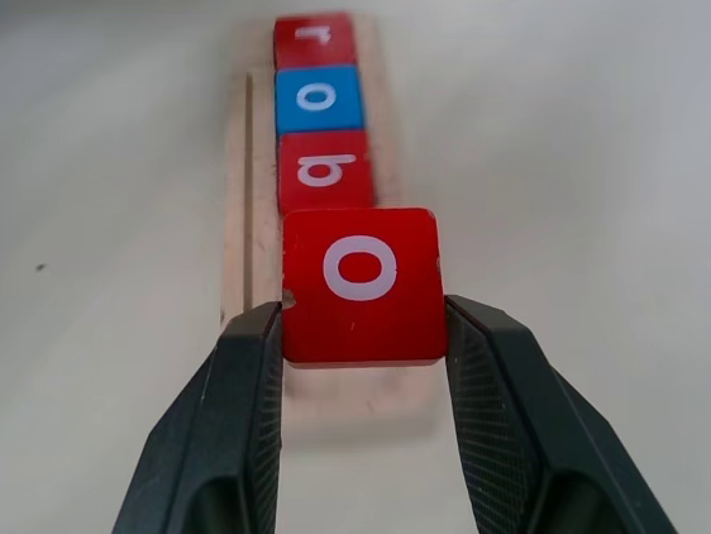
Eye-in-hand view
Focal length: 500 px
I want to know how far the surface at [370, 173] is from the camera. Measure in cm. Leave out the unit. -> 15.7
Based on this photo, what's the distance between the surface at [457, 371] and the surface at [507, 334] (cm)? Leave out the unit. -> 1.9
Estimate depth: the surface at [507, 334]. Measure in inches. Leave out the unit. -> 3.0
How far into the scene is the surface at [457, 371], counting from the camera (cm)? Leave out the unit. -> 9.1
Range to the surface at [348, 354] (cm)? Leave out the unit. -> 9.2
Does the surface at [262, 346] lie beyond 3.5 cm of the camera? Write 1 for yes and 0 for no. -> 1
